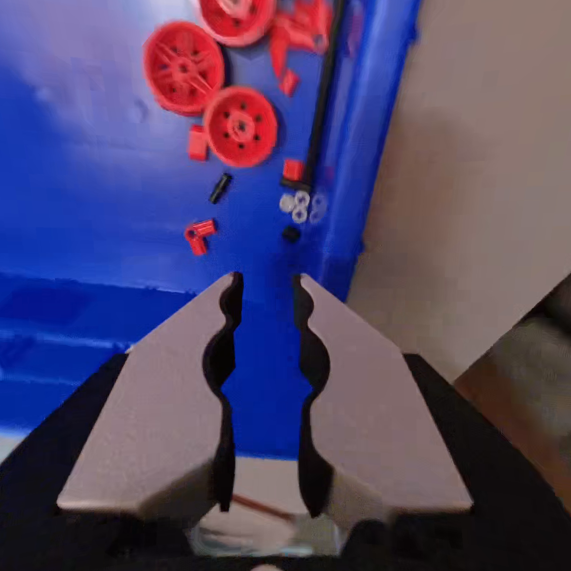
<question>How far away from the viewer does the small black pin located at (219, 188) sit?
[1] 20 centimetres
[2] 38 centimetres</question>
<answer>[1] 20 centimetres</answer>
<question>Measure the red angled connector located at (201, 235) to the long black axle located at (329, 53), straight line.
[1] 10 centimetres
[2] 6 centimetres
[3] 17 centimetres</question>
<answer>[1] 10 centimetres</answer>
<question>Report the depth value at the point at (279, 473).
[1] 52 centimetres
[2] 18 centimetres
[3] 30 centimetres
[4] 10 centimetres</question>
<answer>[3] 30 centimetres</answer>
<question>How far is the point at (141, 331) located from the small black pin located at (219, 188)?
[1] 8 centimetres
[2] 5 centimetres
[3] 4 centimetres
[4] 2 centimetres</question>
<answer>[1] 8 centimetres</answer>
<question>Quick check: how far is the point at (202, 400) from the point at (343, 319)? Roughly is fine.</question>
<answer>5 centimetres</answer>
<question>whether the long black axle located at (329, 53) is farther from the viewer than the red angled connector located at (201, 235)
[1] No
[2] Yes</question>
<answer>[1] No</answer>
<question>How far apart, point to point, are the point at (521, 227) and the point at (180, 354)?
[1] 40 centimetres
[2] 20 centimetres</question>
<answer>[2] 20 centimetres</answer>
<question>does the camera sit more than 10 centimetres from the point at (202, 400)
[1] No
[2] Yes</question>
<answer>[1] No</answer>
